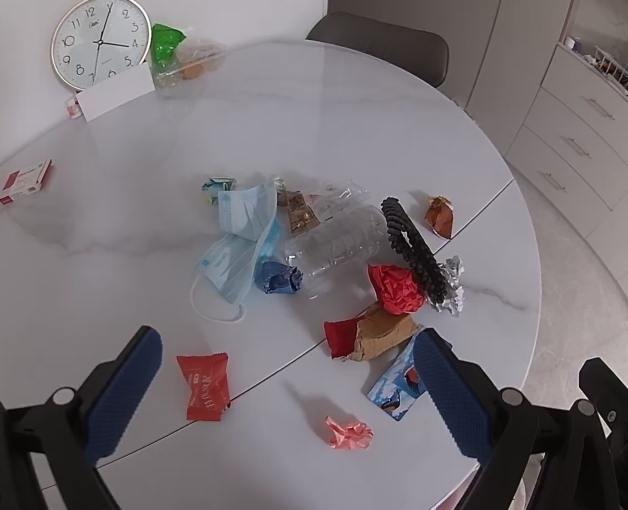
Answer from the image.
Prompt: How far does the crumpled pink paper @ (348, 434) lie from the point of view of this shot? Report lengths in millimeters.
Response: 277

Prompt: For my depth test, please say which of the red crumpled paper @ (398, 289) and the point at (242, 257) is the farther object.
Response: point at (242, 257)

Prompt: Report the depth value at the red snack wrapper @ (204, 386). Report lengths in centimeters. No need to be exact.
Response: 28

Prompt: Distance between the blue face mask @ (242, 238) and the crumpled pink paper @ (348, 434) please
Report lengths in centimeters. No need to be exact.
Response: 26

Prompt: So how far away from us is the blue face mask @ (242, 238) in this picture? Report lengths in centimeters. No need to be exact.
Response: 38

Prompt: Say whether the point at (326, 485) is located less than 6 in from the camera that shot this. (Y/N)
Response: N.

